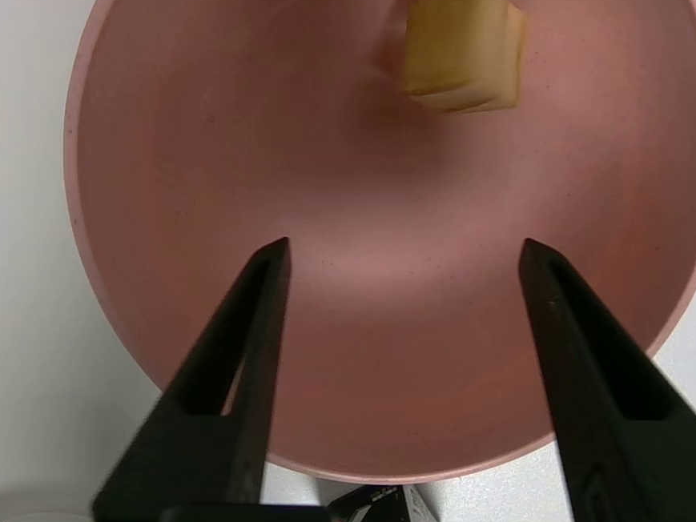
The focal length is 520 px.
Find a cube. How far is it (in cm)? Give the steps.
Position in the image: (462, 50)
Endpoints: (404, 50), (522, 50)
Size in the image = 522 − 404 = 118 px
Physical size ≈ 3.2 cm
Distance = focal length × physical size ÷ size in the image = 520 × 3.2 ÷ 118 = 14.1 cm
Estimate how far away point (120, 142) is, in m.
0.127
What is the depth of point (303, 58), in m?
0.164
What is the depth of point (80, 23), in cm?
17.3
